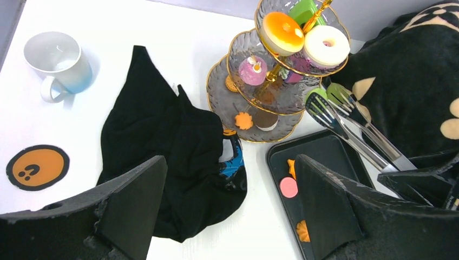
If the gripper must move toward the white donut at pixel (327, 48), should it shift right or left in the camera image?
right
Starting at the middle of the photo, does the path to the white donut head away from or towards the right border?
towards
